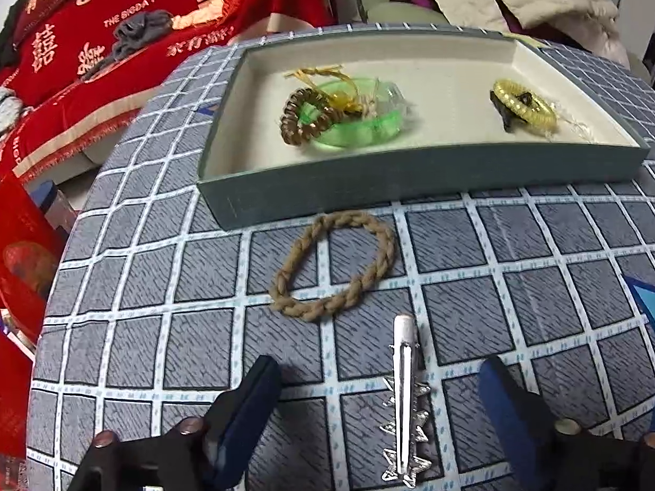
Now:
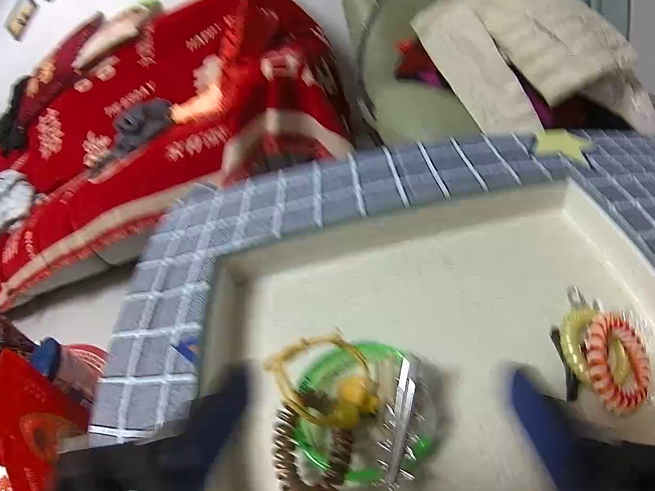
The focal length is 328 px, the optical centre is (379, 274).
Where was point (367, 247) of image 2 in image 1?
[359, 57]
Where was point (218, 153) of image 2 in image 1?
hidden
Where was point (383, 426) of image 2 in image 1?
[364, 116]
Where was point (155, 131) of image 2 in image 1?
[155, 36]
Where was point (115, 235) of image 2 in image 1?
[106, 130]
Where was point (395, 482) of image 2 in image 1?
[372, 125]
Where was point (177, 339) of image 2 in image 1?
[197, 107]
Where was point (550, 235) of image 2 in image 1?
[499, 71]
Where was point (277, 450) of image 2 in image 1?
[284, 116]
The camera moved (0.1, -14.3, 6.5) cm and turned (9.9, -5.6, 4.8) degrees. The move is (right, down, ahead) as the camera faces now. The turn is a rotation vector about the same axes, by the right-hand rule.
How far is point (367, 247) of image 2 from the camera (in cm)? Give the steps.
In image 1: (359, 57)
Lens distortion: too large to triangulate
Depth ≈ 23.9 cm
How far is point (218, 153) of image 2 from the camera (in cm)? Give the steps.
In image 1: hidden, so can't triangulate
Depth ≈ 77.0 cm
